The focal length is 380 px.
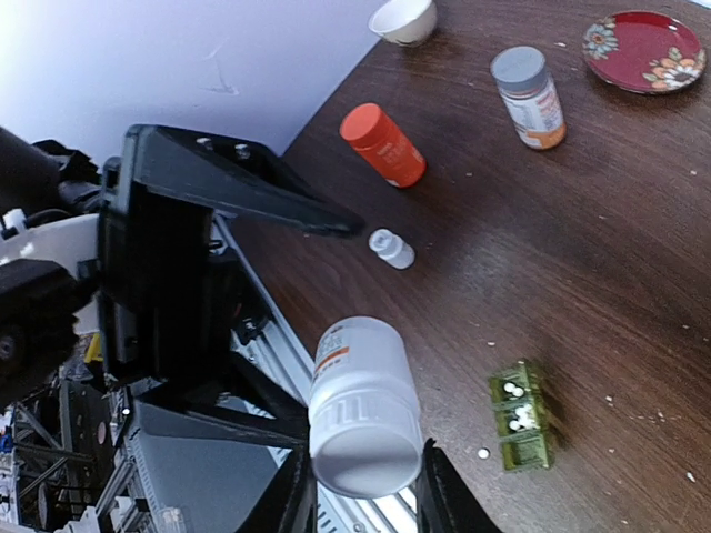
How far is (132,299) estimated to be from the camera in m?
0.129

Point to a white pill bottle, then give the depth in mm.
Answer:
(360,405), 89 mm

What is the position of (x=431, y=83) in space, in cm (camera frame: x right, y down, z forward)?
(10.4, -26.5, 50.7)

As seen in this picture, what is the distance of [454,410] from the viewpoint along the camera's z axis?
32.8 centimetres

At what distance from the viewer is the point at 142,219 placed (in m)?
0.124

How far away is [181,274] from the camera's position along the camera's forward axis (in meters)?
0.152

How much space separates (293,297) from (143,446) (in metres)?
0.488

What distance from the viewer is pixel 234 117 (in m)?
0.639

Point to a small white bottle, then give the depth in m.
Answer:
(391,249), 0.390 m

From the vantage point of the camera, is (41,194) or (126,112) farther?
(126,112)

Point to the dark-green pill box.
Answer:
(520, 415)

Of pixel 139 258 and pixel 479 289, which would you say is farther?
pixel 479 289

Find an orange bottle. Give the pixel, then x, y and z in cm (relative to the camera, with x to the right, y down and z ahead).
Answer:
(383, 144), at (2.5, -12.9, 39.6)

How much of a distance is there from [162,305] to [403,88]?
512 millimetres

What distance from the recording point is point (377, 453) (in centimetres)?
8.5

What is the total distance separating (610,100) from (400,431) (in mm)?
432

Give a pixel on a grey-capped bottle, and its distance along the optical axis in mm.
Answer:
[528, 98], 302 mm

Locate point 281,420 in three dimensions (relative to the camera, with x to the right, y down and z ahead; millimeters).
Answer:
(-31, 62, 138)

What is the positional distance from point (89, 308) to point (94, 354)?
3.018 ft

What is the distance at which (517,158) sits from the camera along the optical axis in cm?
38.4

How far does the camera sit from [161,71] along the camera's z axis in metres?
0.520

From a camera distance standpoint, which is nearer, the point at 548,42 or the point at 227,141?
the point at 227,141
